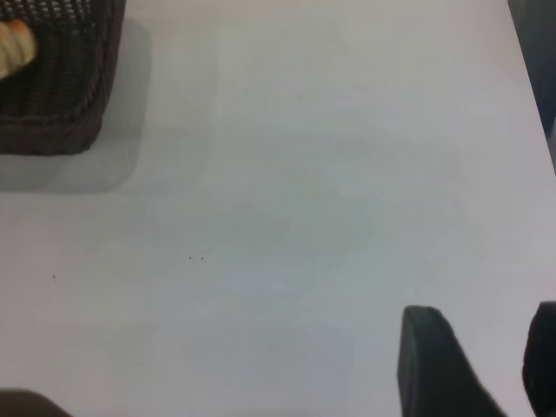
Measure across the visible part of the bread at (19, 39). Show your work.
True size ≈ 4.2 cm
Edges: (19, 19), (19, 69)
Size in pixels = 69 - 19 = 50 px
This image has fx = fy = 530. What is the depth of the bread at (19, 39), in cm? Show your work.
Depth = focal length × true size / size in pixels = 530 × 4.2 / 50 = 44.5 cm
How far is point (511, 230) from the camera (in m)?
0.466
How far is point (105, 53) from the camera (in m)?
0.398
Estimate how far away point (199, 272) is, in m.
0.434
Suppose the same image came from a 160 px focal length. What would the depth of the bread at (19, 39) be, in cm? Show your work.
Depth = focal length × true size / size in pixels = 160 × 4.2 / 50 = 13.4 cm
